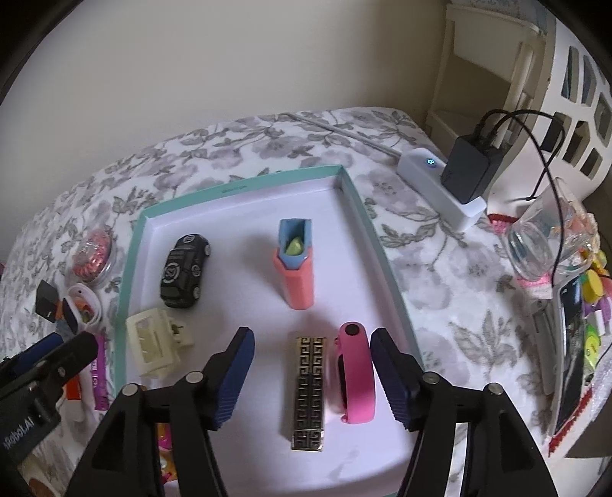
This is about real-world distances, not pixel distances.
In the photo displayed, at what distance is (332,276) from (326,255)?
2.2 centimetres

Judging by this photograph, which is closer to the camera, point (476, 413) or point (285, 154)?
point (476, 413)

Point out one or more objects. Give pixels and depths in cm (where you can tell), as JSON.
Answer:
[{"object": "black toy car", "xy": [186, 266], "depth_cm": 17.7}, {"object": "teal-rimmed white tray", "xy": [384, 265], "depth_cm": 17.6}, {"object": "pink band", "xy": [356, 377]}, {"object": "power strip", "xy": [437, 185], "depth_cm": 22.0}, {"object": "gold patterned bar", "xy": [310, 386], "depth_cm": 14.0}]

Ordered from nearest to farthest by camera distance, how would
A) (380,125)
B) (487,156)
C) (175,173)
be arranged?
(487,156) < (175,173) < (380,125)

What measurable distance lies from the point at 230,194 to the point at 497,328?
0.989ft

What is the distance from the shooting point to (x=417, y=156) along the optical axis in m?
0.241

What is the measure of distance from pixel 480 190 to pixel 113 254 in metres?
0.428

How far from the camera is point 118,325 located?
150mm

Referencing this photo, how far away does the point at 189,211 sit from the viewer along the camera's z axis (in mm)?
232

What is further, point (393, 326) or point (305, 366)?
point (393, 326)

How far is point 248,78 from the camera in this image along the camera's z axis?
1.009 feet

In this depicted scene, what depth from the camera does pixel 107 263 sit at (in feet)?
0.675

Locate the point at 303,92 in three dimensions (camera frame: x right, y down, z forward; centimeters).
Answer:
(-1.2, -33.1, 34.8)

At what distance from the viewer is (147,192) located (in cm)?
27.3

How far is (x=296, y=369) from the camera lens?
16.1 cm

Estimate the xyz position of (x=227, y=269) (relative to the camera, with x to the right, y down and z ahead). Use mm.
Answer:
(-75, 0, 203)

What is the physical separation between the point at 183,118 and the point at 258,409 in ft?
1.589

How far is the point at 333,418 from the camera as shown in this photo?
14.2 centimetres
